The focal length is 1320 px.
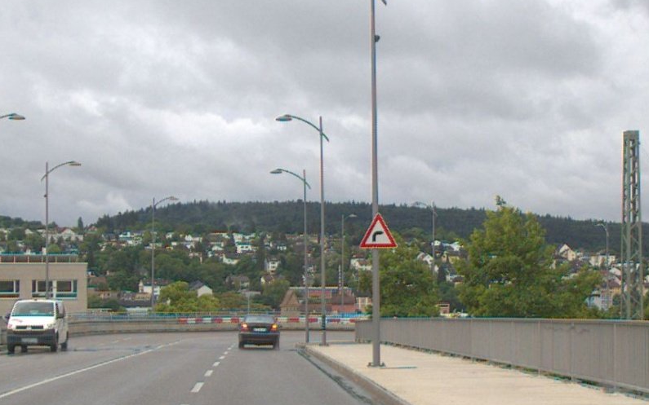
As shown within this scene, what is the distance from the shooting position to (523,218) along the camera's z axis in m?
53.7

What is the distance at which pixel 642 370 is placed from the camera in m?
17.5

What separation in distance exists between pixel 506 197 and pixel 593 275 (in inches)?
190

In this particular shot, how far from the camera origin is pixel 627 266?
4634cm

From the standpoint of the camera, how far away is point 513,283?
5339 cm

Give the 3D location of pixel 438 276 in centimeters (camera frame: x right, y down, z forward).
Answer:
(547, 340, 6344)

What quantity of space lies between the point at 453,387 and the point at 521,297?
109 ft

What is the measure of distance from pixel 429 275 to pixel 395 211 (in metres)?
34.5

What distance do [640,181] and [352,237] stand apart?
2049 cm

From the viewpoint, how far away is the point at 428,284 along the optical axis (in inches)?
2530

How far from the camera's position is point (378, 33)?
29.5 meters

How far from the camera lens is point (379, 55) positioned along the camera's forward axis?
2950 centimetres

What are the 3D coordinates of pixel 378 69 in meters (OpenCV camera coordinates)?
(1.18, -2.80, 29.43)

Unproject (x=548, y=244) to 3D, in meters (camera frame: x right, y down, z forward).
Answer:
(9.46, 1.74, 55.86)

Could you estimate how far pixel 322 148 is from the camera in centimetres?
5191

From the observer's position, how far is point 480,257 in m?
54.9

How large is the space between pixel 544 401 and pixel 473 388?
3290mm
